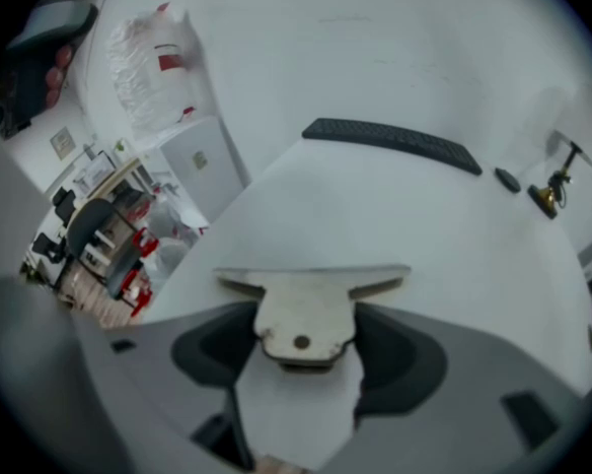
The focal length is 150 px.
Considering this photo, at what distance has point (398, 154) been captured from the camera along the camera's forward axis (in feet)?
0.842

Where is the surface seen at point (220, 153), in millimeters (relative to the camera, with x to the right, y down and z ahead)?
(-333, -360, 578)

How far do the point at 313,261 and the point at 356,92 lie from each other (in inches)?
17.83

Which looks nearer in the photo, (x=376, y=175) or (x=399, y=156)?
(x=376, y=175)

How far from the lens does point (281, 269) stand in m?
0.148

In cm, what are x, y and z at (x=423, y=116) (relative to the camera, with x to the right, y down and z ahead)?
(33.1, -31.3, 25.7)

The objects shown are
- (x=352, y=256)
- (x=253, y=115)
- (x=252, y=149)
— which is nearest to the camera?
(x=352, y=256)

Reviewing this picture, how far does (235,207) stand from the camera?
0.211 metres

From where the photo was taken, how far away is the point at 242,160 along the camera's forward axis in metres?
0.653

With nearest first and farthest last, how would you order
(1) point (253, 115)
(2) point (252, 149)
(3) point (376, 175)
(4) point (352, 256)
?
(4) point (352, 256), (3) point (376, 175), (1) point (253, 115), (2) point (252, 149)

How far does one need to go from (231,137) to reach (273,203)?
58.5cm

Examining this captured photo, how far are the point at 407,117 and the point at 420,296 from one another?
1.470 ft

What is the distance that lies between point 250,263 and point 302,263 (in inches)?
2.12

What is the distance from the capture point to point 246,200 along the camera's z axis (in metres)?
0.218

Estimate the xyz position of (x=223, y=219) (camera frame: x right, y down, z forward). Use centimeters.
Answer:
(-10.0, -2.3, 19.9)

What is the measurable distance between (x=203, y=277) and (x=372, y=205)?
0.220 metres

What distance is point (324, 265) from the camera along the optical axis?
14.5 cm

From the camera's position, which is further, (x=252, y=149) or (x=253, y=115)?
(x=252, y=149)

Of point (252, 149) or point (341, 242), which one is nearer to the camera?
point (341, 242)

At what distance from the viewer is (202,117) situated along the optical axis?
1.523 ft

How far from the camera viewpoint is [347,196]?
198mm

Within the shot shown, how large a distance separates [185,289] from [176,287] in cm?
1.3

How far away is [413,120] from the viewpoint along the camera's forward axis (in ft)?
0.917
